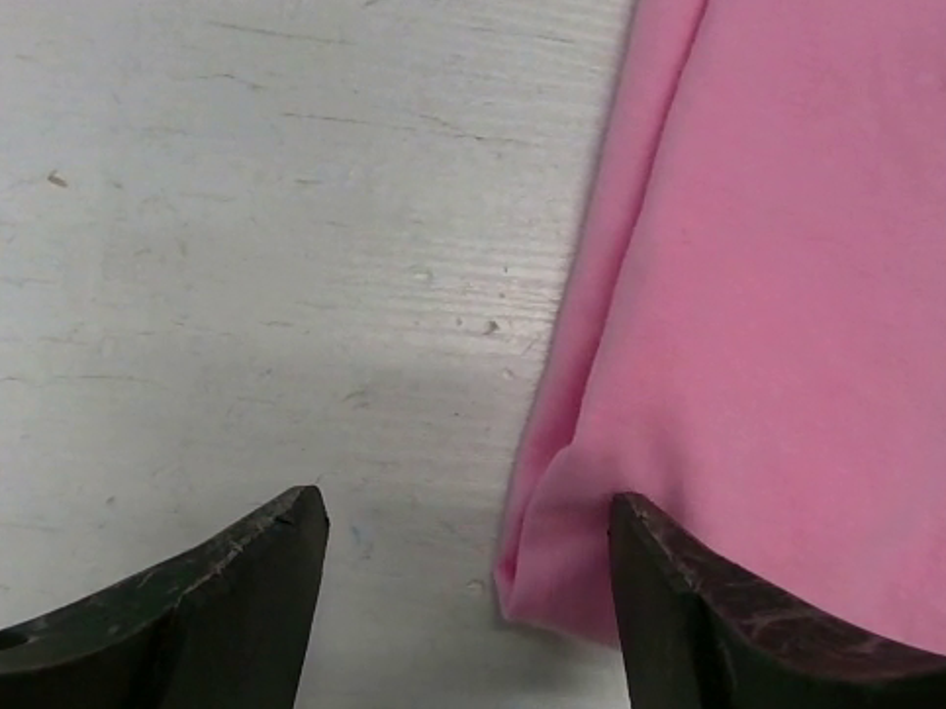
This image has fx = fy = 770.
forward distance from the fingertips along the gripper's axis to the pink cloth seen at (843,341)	39 millimeters
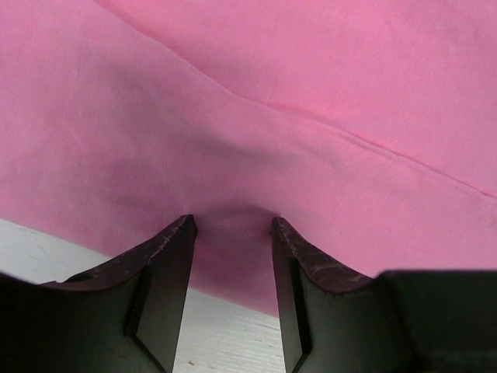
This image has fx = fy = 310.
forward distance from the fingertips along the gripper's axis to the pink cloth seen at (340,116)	33 millimeters
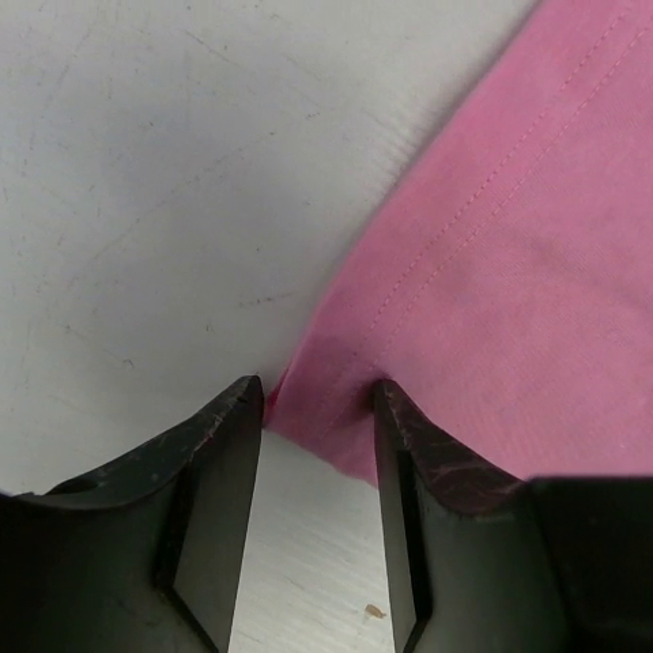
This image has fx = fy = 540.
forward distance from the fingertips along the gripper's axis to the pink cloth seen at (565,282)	19 millimeters
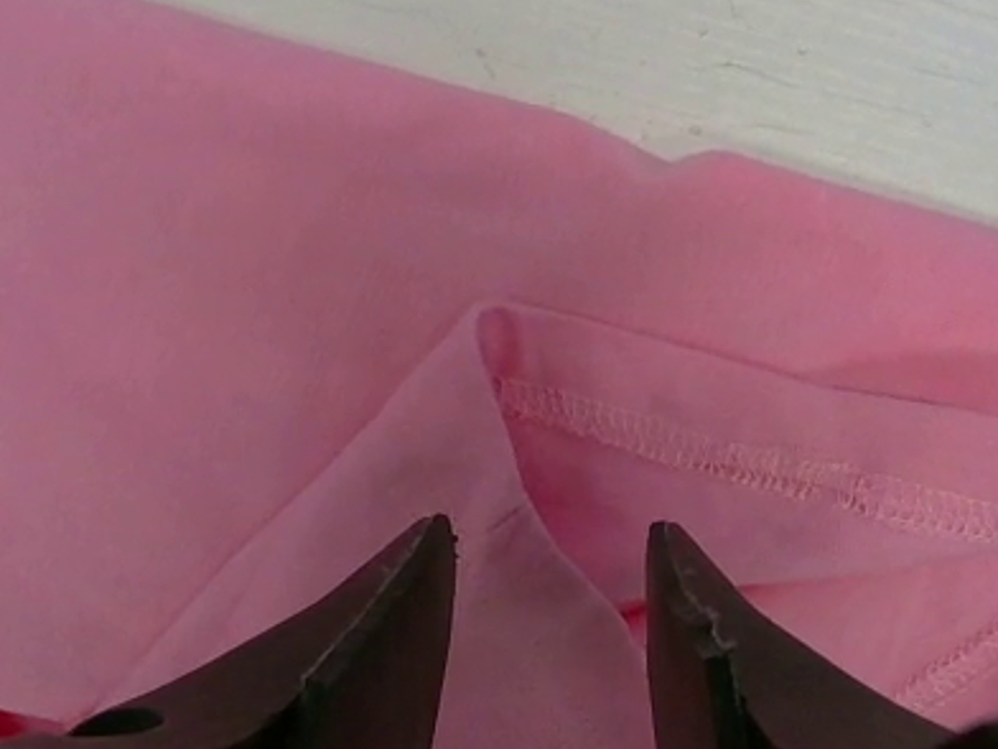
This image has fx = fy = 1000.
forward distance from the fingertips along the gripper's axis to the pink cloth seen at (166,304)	51 millimeters
